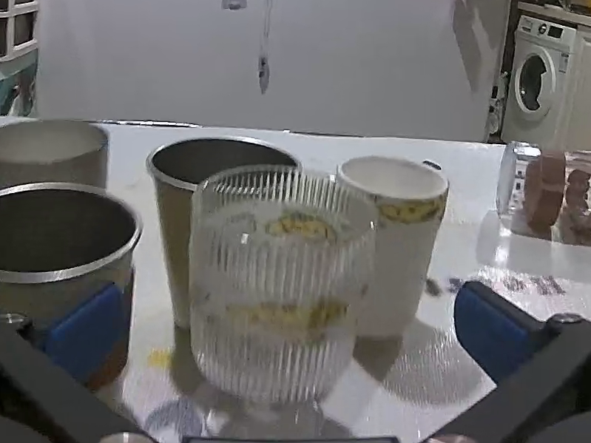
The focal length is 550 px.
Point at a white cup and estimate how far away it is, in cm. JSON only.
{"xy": [407, 191], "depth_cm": 28.7}
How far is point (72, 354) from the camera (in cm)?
11.4
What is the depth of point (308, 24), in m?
1.209
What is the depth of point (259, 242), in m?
0.180
